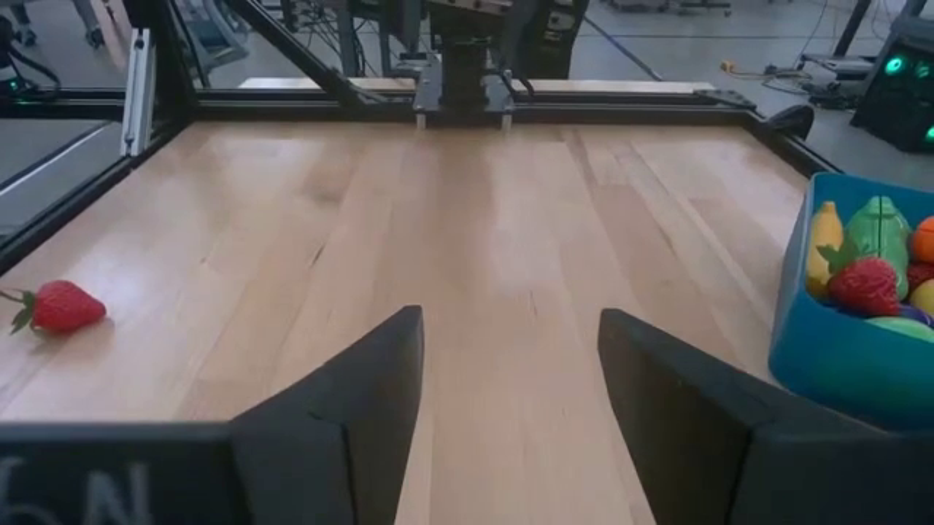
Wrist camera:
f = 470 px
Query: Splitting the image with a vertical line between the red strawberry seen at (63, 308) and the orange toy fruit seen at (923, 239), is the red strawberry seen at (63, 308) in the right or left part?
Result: left
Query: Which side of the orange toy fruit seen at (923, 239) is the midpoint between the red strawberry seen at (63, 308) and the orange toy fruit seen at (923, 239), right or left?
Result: left
